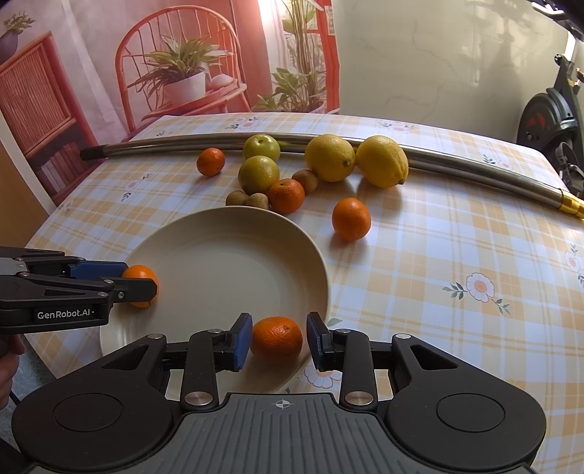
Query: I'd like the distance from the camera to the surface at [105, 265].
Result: About 20.2 centimetres
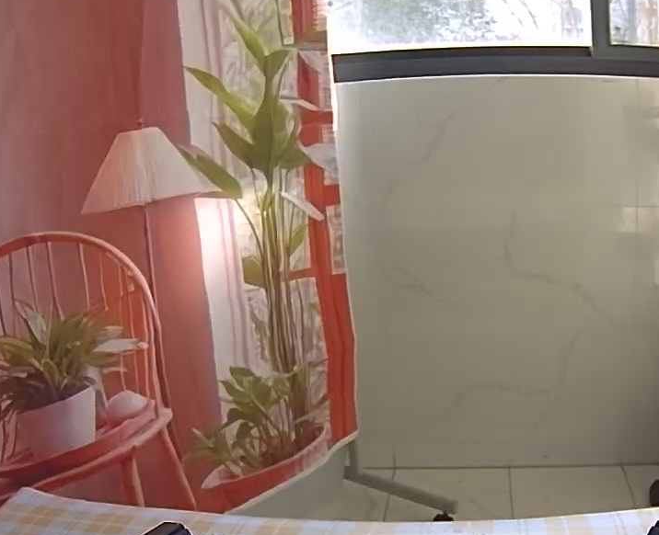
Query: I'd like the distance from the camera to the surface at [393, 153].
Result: About 156.8 centimetres
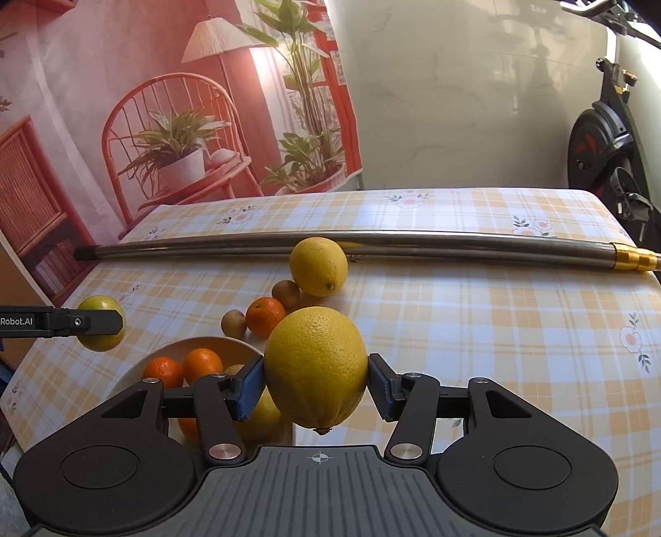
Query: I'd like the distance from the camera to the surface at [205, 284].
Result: About 37.7 centimetres
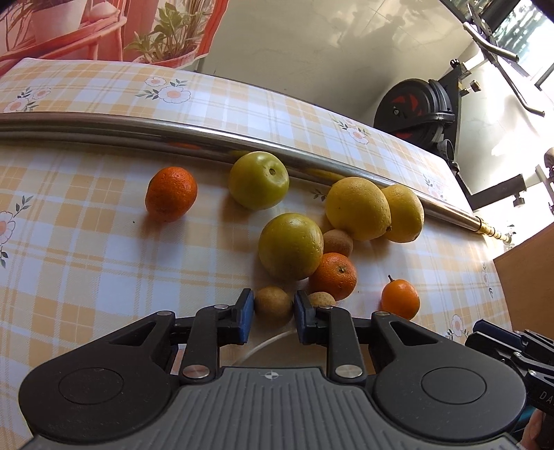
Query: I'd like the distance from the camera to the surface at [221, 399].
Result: About 5.0 centimetres
